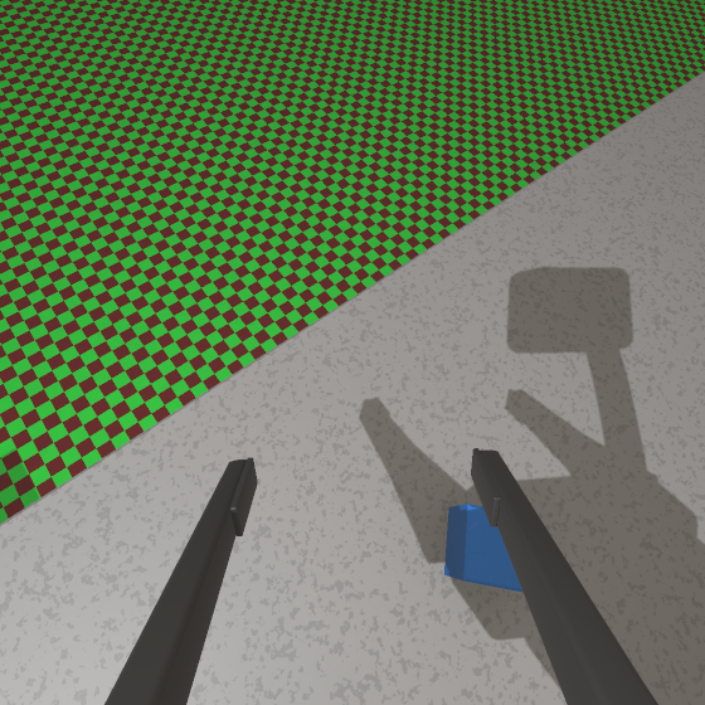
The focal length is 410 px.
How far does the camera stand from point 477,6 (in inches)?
66.67

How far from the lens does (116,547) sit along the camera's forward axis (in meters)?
0.194

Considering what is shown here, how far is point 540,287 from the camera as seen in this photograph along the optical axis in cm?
27.5

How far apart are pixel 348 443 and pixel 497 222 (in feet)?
0.633

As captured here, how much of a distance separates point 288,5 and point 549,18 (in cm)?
106.9

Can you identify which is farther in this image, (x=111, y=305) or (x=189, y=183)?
(x=189, y=183)

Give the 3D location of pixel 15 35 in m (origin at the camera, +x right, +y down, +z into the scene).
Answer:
(-1.138, -1.070, 1.389)

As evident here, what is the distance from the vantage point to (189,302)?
3.409 feet

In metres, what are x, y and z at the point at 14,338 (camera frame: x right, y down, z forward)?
(-0.793, -0.034, 0.964)

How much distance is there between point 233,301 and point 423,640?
0.962m

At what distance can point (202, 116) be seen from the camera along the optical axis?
130.8 cm

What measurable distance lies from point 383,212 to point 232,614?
3.816 ft

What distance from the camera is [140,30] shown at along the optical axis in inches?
57.23

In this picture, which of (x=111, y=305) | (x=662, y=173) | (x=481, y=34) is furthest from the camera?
(x=481, y=34)

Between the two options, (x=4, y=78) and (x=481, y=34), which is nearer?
(x=4, y=78)

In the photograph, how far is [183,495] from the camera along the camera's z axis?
8.10 inches

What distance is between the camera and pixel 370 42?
1.537 metres
